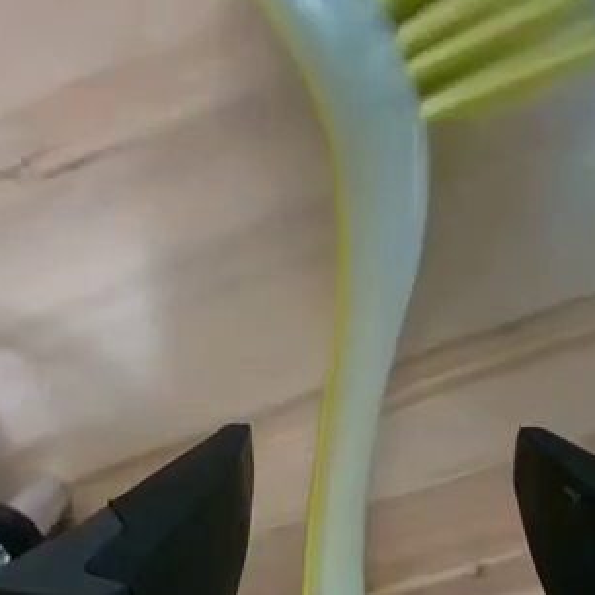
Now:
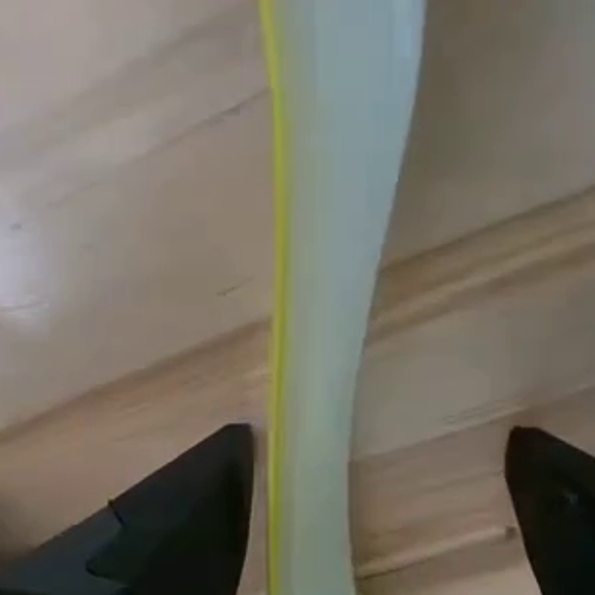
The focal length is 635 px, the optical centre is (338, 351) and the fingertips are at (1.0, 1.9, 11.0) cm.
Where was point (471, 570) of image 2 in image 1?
out of view
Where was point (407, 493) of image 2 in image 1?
[403, 532]
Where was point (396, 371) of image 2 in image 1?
[400, 436]
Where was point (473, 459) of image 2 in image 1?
[449, 508]
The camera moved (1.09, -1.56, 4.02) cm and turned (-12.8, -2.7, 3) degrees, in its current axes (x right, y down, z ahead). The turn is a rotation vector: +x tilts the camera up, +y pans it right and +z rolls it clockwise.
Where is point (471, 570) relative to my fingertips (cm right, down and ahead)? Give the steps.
Match in image 1: out of view, so can't triangulate
Depth by eye ~ 10.9 cm
Right of the camera = (x - centre x) * depth / focal length = (471 - 338) * 10.9 / 635 = 2.3 cm
Down from the camera = (y - centre y) * depth / focal length = (570 - 351) * 10.9 / 635 = 3.8 cm
Offset = (right, down, depth) - fingertips = (2.3, 3.8, 10.9) - (1.0, 1.9, 11.0) = (1.3, 1.9, -0.1) cm
Between the fingers? maybe
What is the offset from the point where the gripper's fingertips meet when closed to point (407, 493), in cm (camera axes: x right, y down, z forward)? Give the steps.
Match in image 1: (403, 532)
Lens distortion: small
Without the rotation = (403, 532) rotated by (12.8, 2.7, -3) degrees = (436, 382)
Parallax in y = 382 - 493 = -111 px
Pixels from centre = 382 - 351 = 31 px
Depth = (focal length * move down - pixels from centre * move ahead) / parallax = (635 * (-1.56) - 31 * 4.02) / (-111) = (-990.6 - 124.62) / (-111) = -1115.22 / (-111) = 10.0 cm
Right of the camera = (x - centre x) * depth / focal length = (407 - 338) * 10.0 / 635 = 1.1 cm
Down from the camera = (y - centre y) * depth / focal length = (493 - 351) * 10.0 / 635 = 2.2 cm
Offset = (right, down, depth) - fingertips = (1.1, 2.2, 10.0) - (1.0, 1.9, 11.0) = (0.1, 0.3, -1.0) cm
Between the fingers? yes
